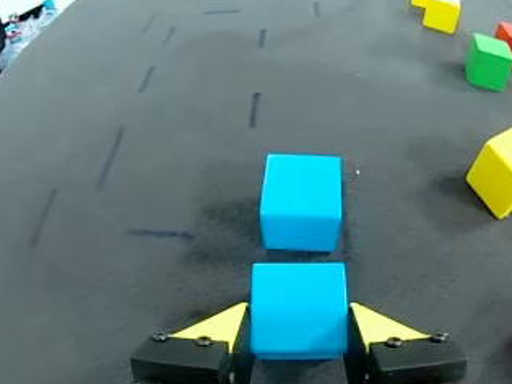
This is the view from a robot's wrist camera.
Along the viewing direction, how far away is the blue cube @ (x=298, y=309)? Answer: Close to 10 cm.
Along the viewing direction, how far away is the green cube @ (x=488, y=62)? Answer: Close to 21 cm.
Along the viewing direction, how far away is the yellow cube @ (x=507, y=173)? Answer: Close to 14 cm.
